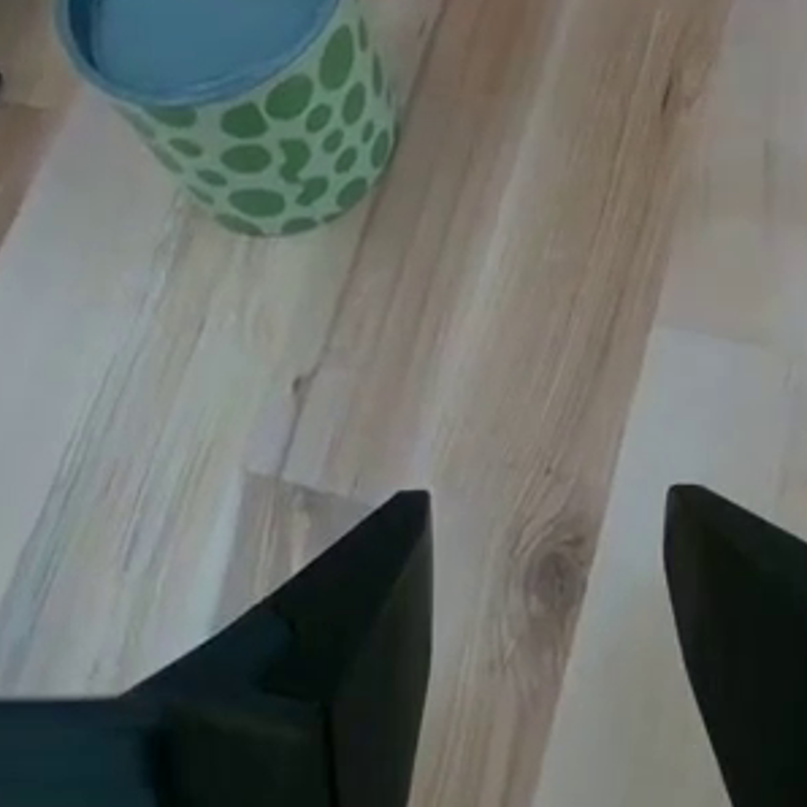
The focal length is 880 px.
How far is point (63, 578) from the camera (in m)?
0.209
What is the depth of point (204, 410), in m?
0.218
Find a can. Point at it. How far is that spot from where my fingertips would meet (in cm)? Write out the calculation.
Where the fingertips would meet: pixel (547, 528), depth ≈ 11.0 cm
Can: pixel (207, 12), depth ≈ 19.1 cm
Ahead = object depth − fingertip depth = 19.1 − 11.0 = 8.1 cm
Right of the fingertips ≈ -6.7 cm
Down from the fingertips ≈ -9.8 cm
Distance = √(ahead² + right² + down²) = √(8.1² + (-6.7)² + (-9.8)²) = 14.4 cm
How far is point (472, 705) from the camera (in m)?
0.188
